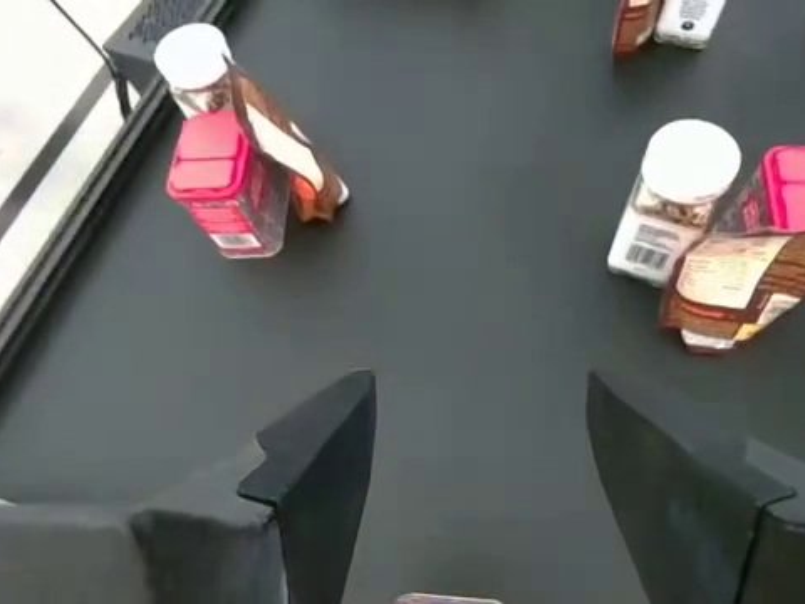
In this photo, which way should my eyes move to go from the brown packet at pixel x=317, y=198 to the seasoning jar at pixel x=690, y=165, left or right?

Right.

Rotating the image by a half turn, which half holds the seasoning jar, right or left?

Left.

